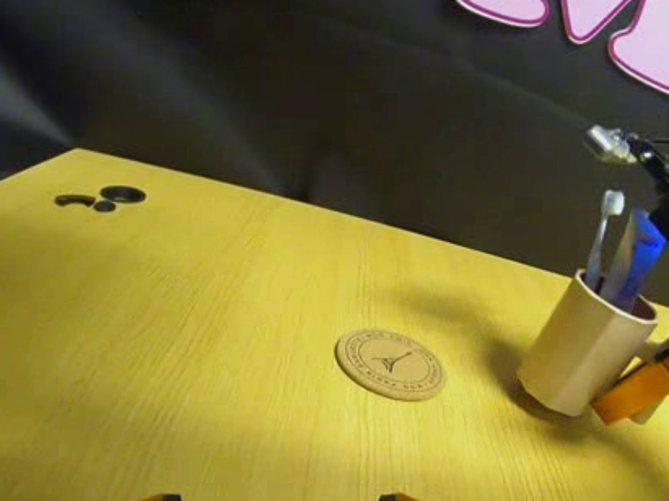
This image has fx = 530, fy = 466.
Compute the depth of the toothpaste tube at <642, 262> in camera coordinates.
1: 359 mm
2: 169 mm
1
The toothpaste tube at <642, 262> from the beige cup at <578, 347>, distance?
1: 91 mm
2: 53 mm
1
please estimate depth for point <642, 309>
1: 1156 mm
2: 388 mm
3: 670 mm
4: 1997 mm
2
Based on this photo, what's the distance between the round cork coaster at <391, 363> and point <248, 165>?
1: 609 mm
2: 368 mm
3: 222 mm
2
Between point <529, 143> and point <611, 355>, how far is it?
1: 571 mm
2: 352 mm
2
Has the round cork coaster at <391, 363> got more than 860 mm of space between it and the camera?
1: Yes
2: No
2
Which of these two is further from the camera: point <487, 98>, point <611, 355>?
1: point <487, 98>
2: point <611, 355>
1
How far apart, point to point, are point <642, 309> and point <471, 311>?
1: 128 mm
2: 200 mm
2
